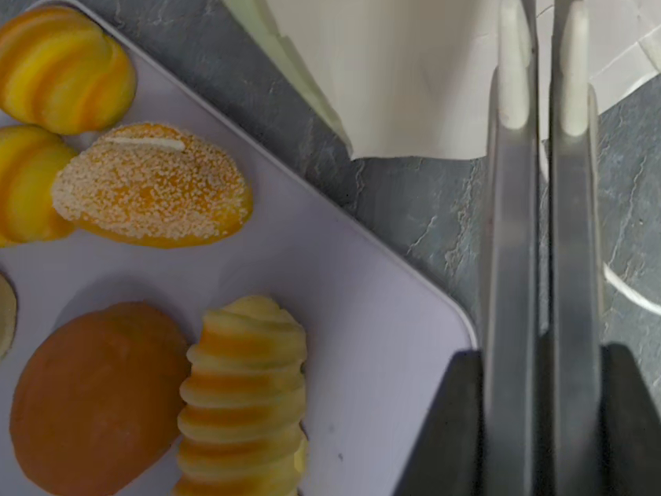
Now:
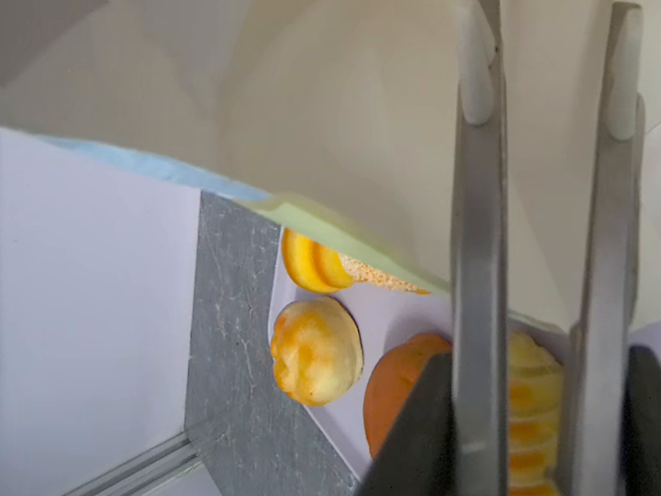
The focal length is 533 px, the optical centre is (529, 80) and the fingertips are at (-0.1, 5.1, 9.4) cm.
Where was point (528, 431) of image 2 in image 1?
[264, 385]
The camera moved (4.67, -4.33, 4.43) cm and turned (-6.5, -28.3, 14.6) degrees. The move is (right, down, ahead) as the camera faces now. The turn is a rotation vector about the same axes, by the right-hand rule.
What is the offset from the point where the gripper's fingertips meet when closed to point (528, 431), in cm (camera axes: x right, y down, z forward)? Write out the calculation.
Same point in image 1: (264, 385)
Lens distortion: small
With the camera's turn undone = (264, 385) rotated by (6.5, 28.3, -14.6) degrees = (615, 308)
Shift in y = 308 − 431 = -123 px
Pixels from centre = 308 − 80 = 228 px
Depth = (focal length × move down − pixels from centre × move ahead) / shift = (533 × (-4.33) − 228 × 4.43) / (-123) = (-2307.89 − 1010.04) / (-123) = -3317.93 / (-123) = 27.0 cm
Right of the camera ≈ -0.1 cm
Down from the camera ≈ 16.6 cm
Offset = (right, down, depth) − fingertips = (-0.1, 16.6, 27.0) − (-0.1, 5.1, 9.4) = (0.0, 11.5, 17.6) cm
Would closing now pinch that exact spot? no
